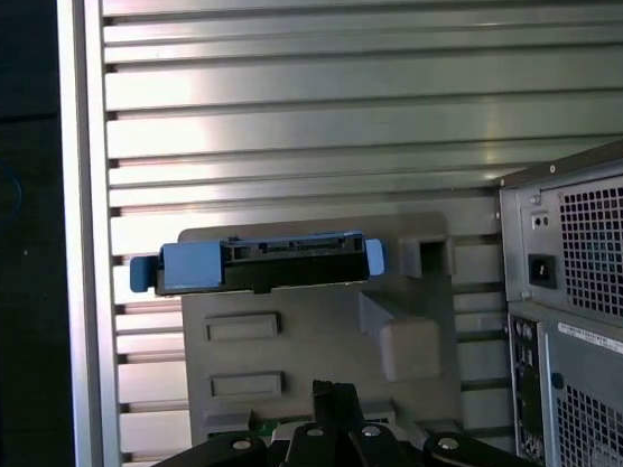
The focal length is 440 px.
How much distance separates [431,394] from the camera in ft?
1.175

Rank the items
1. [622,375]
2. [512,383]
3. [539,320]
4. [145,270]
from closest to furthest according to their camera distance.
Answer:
[145,270], [622,375], [539,320], [512,383]

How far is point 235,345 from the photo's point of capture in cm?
35.1

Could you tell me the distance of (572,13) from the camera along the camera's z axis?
0.373 meters

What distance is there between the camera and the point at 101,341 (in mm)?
355

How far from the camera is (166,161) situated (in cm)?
36.1

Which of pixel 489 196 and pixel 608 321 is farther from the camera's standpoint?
pixel 489 196

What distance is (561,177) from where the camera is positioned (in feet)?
0.950

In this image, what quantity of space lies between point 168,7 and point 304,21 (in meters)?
0.113

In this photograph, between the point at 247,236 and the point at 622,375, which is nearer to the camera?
the point at 622,375

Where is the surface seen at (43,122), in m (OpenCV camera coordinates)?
(-0.718, -0.297, 1.165)

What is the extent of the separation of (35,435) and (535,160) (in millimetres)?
1344

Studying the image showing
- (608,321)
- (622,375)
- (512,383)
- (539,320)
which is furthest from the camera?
(512,383)

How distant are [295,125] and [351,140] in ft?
0.157

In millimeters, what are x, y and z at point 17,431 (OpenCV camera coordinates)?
(-772, 521, 1154)

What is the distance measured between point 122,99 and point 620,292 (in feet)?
1.239

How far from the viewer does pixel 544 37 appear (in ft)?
1.221

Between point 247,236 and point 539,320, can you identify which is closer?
point 539,320

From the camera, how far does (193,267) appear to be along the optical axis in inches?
7.91

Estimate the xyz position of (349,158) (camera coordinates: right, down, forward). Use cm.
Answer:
(3.1, -6.2, 36.6)

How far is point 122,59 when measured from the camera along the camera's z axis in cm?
36.1

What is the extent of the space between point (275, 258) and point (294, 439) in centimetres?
10.9

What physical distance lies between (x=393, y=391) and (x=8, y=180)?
1219mm
